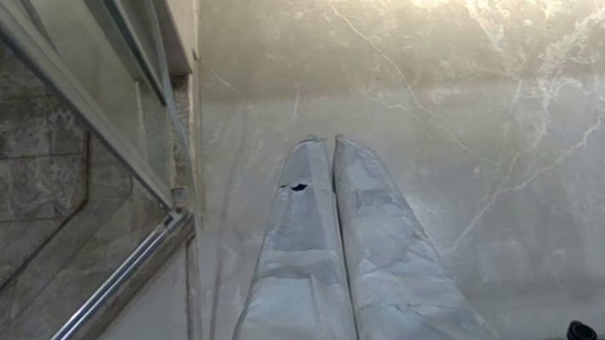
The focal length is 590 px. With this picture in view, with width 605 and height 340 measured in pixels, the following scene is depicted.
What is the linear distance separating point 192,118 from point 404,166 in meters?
0.26

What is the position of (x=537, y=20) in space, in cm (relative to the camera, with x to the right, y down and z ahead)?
(29.9, -19.2, 77.7)

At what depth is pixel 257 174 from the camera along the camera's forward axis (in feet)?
2.32

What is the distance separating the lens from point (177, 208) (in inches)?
25.28

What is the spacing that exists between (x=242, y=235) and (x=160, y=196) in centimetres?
12.4

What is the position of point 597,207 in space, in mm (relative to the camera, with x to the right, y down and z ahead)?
(345, 45, 707)

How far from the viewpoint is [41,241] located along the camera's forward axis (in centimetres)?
64.0

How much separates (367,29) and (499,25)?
169mm

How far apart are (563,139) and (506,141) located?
69 mm

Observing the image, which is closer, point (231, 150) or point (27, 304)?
point (27, 304)

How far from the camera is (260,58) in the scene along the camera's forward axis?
2.472ft

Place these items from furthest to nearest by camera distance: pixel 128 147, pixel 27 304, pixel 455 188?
pixel 455 188 > pixel 27 304 > pixel 128 147

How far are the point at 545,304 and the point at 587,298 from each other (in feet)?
0.16

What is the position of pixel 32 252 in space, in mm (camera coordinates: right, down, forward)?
(-302, 92, 636)

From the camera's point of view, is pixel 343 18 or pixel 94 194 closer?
pixel 94 194

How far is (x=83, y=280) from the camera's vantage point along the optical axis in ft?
2.05

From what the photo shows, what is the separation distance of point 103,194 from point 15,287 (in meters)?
0.14

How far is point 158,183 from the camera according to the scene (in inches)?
23.27

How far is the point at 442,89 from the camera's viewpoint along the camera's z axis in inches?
29.35

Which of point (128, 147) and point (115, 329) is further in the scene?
point (115, 329)

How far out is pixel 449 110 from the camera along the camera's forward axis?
73.8 cm

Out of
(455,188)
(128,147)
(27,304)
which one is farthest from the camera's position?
(455,188)

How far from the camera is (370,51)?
75.9cm
